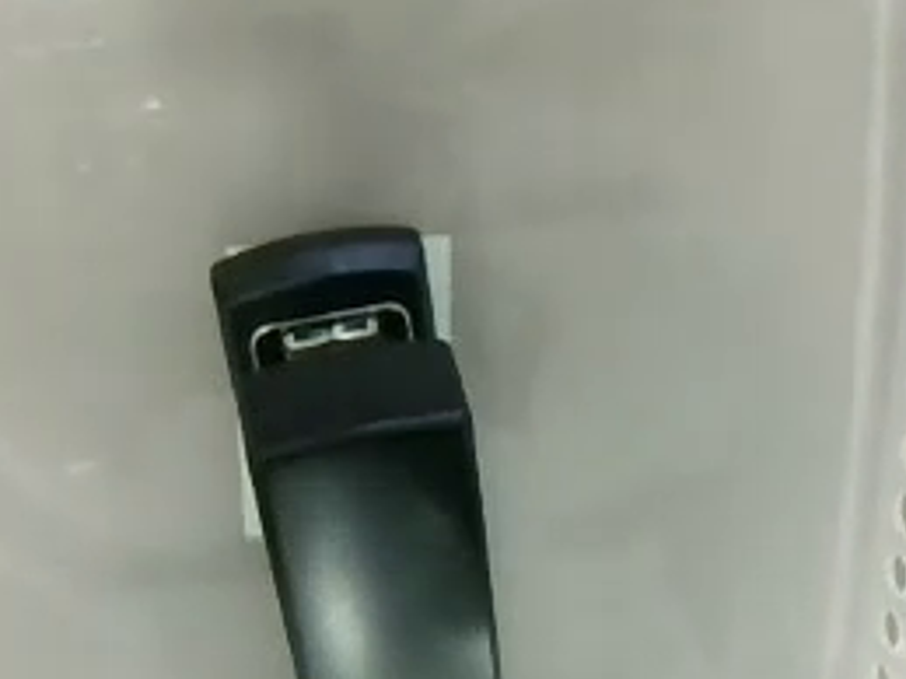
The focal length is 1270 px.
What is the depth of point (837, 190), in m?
0.20
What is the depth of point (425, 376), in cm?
16.0
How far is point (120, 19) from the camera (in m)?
0.17
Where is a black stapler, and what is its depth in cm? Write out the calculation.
Pixel: (376, 624)
Opposite edges: (282, 603), (486, 571)
Apparent size = √((486 - 282)² + (603 - 571)²) = 206 px
Physical size ≈ 2.7 cm
Depth = focal length × physical size / apparent size = 1270 × 2.7 / 206 = 16.6 cm
